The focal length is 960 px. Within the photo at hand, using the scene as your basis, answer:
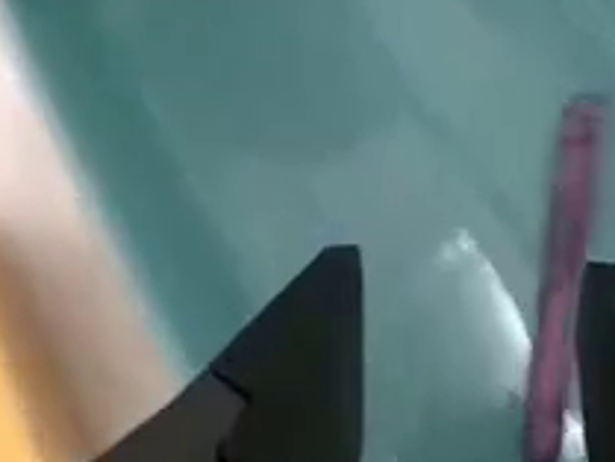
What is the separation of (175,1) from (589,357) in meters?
0.182

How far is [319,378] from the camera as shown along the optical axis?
7.6 cm

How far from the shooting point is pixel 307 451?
0.068 metres

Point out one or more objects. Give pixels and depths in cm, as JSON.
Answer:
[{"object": "purple crayon", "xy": [554, 292], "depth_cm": 21.4}]

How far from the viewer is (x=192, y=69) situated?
0.245 meters

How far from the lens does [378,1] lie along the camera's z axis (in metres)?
0.245

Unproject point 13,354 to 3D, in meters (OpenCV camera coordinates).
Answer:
(-0.057, 0.024, 0.195)

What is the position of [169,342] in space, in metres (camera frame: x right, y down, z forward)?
(-0.025, 0.020, 0.178)

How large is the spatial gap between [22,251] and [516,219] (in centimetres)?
12.3

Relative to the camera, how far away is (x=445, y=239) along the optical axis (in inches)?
8.93

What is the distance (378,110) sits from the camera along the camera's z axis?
0.782ft

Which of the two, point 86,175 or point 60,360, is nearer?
point 86,175

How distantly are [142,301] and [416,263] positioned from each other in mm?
73

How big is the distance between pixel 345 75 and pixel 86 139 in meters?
0.072

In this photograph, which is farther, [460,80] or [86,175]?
[460,80]

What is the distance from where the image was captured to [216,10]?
0.815 ft

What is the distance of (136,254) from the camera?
188mm
